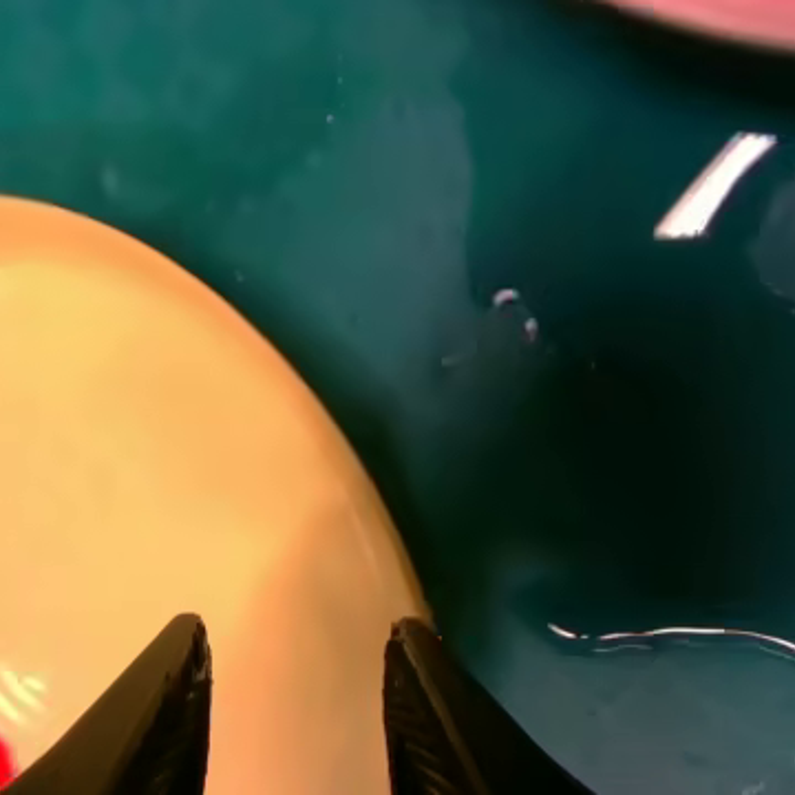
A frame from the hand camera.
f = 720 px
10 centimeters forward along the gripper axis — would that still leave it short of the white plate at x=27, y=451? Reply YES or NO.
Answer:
NO
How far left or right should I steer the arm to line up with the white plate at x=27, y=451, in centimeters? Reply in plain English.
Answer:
About 5.8 centimeters to the left.
